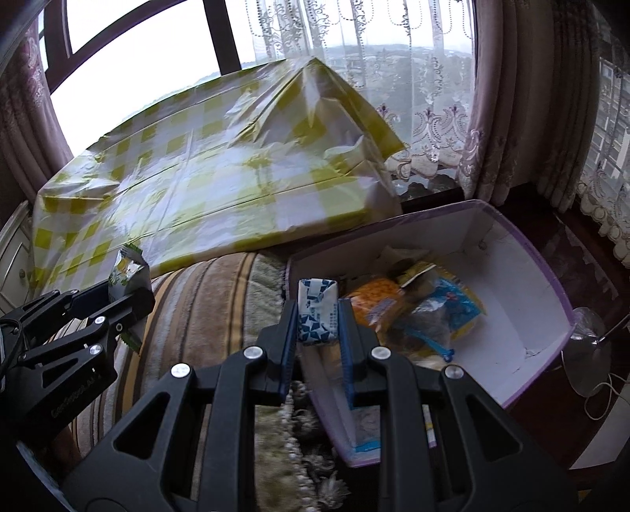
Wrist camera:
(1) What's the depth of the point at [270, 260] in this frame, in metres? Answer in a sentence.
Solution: The estimated depth of the point at [270, 260] from the camera is 0.275 m.
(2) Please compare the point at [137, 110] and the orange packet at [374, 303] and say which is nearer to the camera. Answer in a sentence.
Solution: Of the point at [137, 110] and the orange packet at [374, 303], nearest the camera position is the orange packet at [374, 303].
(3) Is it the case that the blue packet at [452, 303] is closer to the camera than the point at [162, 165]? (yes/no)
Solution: yes
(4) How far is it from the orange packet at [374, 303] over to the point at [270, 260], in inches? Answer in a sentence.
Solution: The distance from the orange packet at [374, 303] to the point at [270, 260] is 4.9 in.
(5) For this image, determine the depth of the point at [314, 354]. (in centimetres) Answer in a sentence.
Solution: From the lens, the point at [314, 354] is about 26.0 cm away.
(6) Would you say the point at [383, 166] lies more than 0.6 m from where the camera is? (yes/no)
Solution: no
